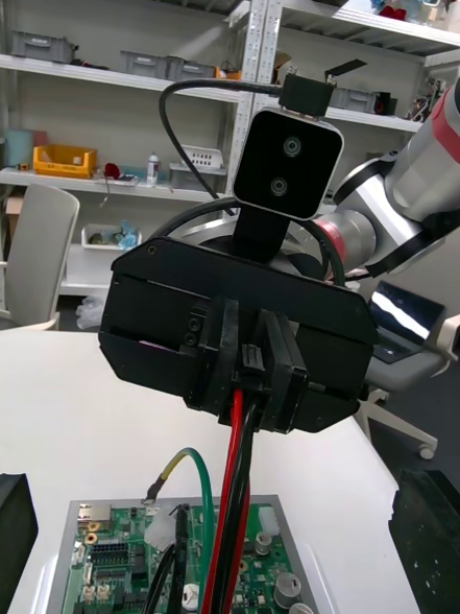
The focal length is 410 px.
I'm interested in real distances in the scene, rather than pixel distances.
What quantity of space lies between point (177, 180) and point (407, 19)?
1.651m

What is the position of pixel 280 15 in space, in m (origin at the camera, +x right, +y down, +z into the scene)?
(0.278, -1.618, 2.225)

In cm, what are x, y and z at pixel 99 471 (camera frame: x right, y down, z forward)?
(-18.8, 23.7, 58.6)

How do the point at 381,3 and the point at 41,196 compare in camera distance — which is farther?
the point at 381,3

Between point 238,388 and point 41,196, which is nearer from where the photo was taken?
point 238,388

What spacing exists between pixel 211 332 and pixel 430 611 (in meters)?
0.081

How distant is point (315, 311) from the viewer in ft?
0.541

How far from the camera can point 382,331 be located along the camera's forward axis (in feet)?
6.129

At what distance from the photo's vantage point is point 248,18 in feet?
7.351

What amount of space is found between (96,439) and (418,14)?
113.25 inches

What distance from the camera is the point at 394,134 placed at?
3106 mm

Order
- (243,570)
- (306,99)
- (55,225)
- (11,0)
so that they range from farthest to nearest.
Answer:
(11,0) > (55,225) > (243,570) > (306,99)

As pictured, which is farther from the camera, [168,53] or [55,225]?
[168,53]

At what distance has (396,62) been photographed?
2832 millimetres

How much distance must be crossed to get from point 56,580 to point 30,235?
43.29 inches

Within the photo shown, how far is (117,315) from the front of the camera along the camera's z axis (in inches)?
6.72

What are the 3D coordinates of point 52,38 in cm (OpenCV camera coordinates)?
(-90.6, -137.6, 203.7)

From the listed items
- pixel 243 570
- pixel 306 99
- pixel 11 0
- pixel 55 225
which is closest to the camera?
pixel 306 99

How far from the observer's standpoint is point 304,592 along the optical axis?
1.055 ft

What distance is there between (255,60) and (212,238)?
2.497 metres

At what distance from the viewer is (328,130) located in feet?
0.580

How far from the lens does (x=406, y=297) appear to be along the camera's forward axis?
1.827m

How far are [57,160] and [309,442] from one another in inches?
99.14
